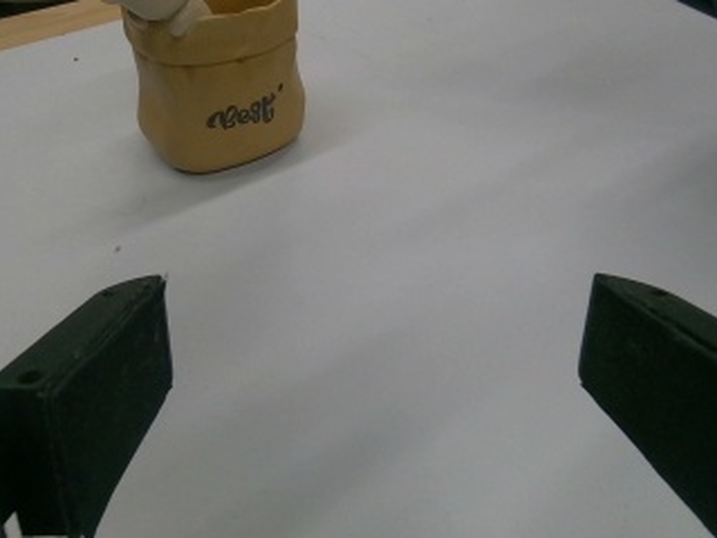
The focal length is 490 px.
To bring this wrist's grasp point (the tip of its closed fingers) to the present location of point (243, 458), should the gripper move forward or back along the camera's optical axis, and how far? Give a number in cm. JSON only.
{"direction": "forward", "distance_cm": 5.0}

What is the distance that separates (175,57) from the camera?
19.4cm

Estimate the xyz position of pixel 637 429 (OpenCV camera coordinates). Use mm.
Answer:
(47, 27, 85)

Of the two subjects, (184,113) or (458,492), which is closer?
(458,492)

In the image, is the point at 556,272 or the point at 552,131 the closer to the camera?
the point at 556,272

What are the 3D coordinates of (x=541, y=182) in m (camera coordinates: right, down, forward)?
(0.093, -0.044, 0.256)

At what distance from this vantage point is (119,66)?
0.301 m

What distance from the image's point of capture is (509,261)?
22.3cm

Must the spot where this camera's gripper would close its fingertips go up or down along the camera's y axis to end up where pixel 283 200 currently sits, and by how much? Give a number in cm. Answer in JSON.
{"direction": "up", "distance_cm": 4.1}

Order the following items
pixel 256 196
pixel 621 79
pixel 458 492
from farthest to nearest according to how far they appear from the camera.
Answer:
1. pixel 621 79
2. pixel 256 196
3. pixel 458 492

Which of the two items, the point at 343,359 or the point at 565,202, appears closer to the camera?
the point at 343,359

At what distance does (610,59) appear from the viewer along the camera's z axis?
0.331 m

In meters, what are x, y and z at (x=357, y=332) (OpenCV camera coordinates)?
(-0.001, 0.026, 0.196)

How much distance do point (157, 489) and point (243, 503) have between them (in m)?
0.029

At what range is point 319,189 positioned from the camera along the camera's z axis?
0.800ft

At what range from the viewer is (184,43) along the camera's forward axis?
19.0 centimetres

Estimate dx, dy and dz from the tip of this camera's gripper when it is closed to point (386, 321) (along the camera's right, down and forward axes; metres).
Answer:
(0.009, 0.014, 0.087)

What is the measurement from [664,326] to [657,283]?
0.164 metres

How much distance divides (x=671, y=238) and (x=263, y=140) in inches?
7.88

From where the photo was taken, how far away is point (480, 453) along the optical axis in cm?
17.1

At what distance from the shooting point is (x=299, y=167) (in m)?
0.253

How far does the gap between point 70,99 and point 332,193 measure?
176 mm

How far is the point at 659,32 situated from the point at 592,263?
235 millimetres

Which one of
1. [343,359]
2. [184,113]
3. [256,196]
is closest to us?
[343,359]

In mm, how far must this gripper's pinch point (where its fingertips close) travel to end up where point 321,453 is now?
79

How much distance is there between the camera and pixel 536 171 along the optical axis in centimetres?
26.0
